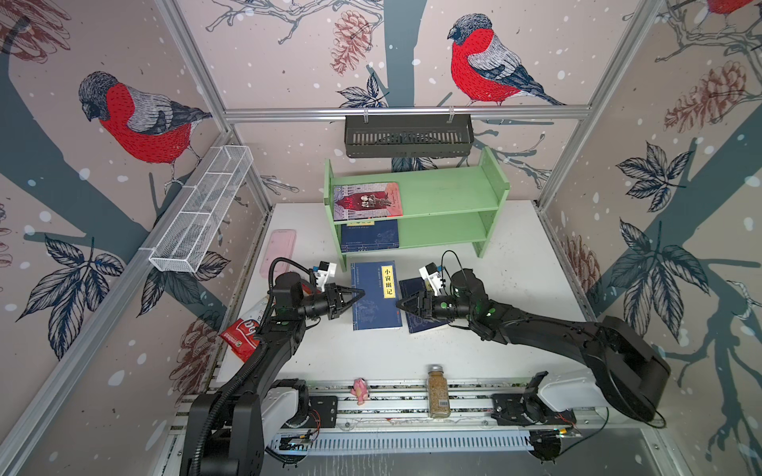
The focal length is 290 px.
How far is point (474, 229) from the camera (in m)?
0.975
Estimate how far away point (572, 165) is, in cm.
107.6
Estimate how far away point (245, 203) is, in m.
1.125
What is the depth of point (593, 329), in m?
0.481
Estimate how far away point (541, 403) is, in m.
0.635
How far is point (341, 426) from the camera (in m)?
0.728
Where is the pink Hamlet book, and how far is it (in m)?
(353, 201), 0.842 m
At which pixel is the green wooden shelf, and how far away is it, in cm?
(450, 205), 86.1 cm
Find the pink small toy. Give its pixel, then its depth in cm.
(360, 390), 75.9 cm
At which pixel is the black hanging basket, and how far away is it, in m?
(389, 135), 1.076 m
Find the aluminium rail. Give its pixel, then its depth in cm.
(392, 407), 76.4 cm
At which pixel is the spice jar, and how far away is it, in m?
(438, 393), 0.727 m
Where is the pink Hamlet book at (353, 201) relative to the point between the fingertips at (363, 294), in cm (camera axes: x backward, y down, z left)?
-7.0, -25.6, 3.7
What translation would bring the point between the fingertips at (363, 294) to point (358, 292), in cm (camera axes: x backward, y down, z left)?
1.0, -0.5, 1.2
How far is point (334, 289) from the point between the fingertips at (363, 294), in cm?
8.8
